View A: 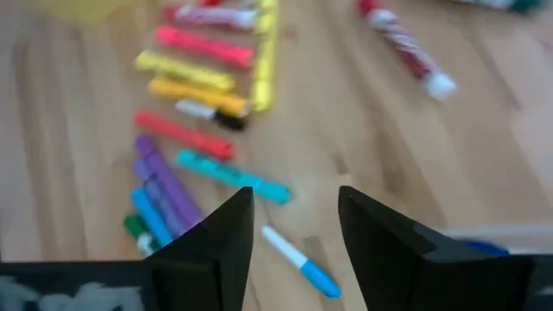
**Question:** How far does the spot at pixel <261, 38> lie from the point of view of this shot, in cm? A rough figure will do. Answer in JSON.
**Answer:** {"answer_cm": 28}

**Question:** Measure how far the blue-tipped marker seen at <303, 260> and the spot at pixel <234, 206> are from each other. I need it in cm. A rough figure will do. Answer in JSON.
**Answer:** {"answer_cm": 18}

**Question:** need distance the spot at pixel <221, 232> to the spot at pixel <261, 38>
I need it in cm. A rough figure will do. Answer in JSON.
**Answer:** {"answer_cm": 25}

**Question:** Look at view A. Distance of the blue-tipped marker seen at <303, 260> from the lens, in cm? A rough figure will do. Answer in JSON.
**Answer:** {"answer_cm": 25}

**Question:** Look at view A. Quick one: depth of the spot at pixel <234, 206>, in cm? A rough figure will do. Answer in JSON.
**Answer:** {"answer_cm": 9}

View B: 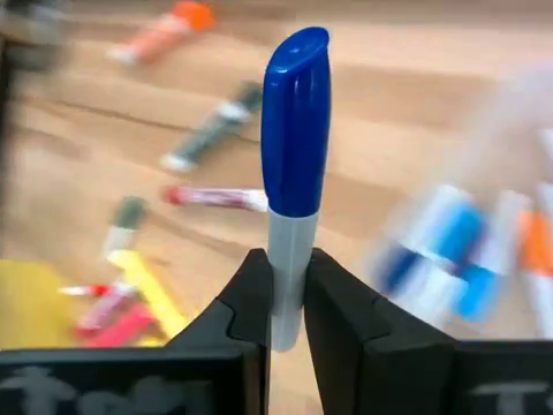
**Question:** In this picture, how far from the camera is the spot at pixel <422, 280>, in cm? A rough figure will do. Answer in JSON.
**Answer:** {"answer_cm": 26}

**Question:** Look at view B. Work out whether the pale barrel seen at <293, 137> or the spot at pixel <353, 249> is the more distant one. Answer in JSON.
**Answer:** {"answer": "spot at pixel <353, 249>"}

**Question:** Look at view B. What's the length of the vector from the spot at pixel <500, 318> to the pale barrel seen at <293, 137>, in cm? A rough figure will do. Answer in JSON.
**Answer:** {"answer_cm": 24}

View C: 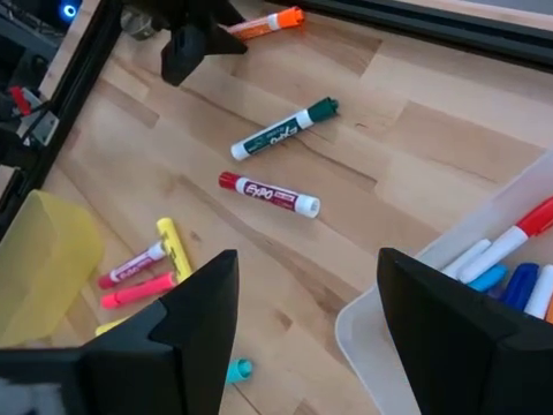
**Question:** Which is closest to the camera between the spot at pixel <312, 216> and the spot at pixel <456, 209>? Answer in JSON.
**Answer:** {"answer": "spot at pixel <456, 209>"}

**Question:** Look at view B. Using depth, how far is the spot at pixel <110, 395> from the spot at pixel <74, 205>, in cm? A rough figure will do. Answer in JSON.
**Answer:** {"answer_cm": 50}

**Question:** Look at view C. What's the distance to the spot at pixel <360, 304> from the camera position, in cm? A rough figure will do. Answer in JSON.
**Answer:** {"answer_cm": 30}

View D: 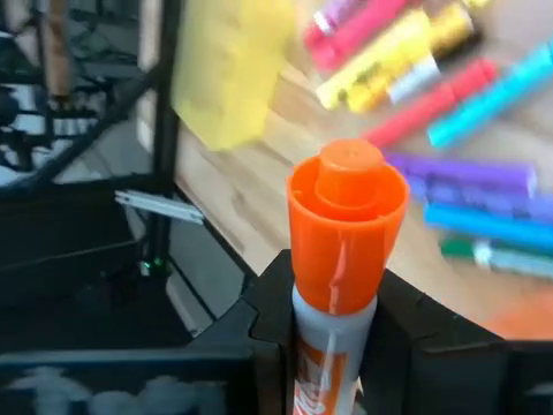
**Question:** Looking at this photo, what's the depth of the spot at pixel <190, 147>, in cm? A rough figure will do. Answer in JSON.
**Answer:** {"answer_cm": 65}

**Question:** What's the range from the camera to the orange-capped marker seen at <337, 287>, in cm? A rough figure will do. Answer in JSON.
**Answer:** {"answer_cm": 6}

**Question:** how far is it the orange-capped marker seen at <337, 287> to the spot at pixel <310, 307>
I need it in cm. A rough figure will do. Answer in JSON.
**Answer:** {"answer_cm": 1}

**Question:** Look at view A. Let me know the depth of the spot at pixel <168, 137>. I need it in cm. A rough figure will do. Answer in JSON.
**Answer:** {"answer_cm": 31}

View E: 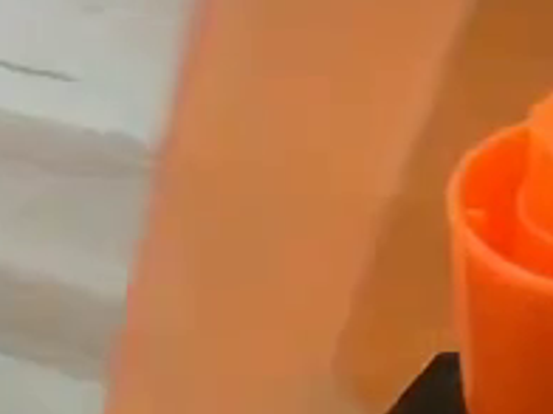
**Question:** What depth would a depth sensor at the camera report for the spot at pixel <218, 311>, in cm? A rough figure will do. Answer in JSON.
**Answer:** {"answer_cm": 22}

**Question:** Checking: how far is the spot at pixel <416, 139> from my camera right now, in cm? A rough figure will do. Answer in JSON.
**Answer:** {"answer_cm": 17}

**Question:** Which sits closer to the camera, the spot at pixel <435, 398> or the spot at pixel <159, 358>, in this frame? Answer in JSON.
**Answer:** {"answer": "spot at pixel <435, 398>"}

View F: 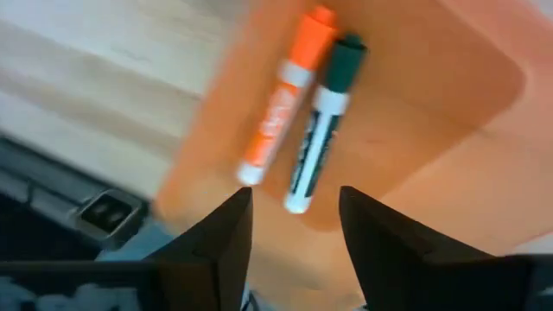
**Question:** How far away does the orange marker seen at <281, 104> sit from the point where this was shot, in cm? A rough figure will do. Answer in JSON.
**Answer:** {"answer_cm": 16}

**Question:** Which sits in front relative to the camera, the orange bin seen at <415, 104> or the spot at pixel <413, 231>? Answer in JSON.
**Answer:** {"answer": "spot at pixel <413, 231>"}

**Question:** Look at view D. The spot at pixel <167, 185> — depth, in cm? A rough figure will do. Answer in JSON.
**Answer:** {"answer_cm": 71}

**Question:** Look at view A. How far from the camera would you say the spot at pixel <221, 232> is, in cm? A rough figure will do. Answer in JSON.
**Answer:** {"answer_cm": 7}

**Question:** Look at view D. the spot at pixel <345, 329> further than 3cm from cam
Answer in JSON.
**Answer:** {"answer": true}

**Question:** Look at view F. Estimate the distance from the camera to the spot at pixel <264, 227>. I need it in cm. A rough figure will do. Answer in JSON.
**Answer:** {"answer_cm": 24}

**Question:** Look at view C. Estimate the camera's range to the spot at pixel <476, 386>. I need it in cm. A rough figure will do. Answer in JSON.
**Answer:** {"answer_cm": 6}

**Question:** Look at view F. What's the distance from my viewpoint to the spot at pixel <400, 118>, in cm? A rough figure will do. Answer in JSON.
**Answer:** {"answer_cm": 16}

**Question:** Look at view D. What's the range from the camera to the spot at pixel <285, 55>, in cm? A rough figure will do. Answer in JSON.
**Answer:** {"answer_cm": 42}

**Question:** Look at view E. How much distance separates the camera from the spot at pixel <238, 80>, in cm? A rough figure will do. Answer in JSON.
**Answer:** {"answer_cm": 19}

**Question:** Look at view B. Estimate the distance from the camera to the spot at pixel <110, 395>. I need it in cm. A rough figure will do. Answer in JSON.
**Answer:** {"answer_cm": 3}

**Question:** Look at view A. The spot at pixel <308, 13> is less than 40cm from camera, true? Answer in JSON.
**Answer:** {"answer": true}

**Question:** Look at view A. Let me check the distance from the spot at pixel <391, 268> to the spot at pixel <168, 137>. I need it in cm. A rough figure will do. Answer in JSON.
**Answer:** {"answer_cm": 29}

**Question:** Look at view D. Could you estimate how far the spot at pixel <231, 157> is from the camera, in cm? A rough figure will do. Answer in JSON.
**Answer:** {"answer_cm": 55}

